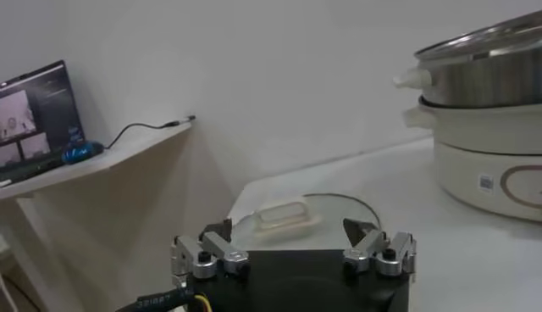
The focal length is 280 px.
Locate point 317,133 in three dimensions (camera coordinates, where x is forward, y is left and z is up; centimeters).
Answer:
(72.1, -11.2, 6.5)

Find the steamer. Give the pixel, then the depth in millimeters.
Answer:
(483, 73), 294 millimeters

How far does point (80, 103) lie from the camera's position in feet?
2.621

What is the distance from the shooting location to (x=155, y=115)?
772mm

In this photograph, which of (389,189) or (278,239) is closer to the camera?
(278,239)

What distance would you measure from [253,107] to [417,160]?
40.6cm

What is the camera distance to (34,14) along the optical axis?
2.425 ft

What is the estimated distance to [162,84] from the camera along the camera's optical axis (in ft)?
2.433

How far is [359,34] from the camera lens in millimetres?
633

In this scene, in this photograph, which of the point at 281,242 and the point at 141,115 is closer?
the point at 281,242

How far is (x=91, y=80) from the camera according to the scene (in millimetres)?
772

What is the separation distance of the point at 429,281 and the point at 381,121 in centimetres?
46.0

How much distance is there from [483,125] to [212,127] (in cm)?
60.0

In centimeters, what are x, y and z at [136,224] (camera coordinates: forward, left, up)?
(88.9, 44.0, -21.0)

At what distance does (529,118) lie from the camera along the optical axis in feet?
0.913

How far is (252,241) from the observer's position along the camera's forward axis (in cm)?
45.4

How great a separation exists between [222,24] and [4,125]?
2.354ft

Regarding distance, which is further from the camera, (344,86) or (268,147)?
(268,147)
